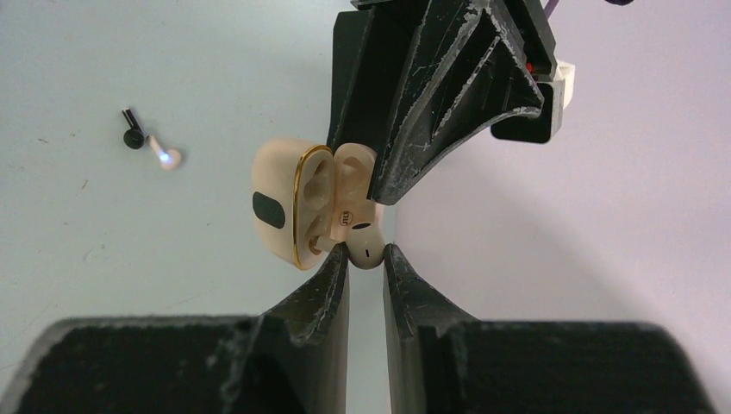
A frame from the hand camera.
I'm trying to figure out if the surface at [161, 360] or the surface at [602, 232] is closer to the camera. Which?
surface at [161, 360]
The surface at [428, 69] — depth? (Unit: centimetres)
13.2
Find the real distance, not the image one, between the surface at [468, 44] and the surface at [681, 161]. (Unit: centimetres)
45.1
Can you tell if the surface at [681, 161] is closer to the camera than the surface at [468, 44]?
Nope.
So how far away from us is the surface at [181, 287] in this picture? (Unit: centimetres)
34.1
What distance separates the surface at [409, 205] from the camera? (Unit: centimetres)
64.4
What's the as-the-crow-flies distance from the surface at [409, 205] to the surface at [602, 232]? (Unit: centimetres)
28.8
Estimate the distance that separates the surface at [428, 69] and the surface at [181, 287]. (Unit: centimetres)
31.1
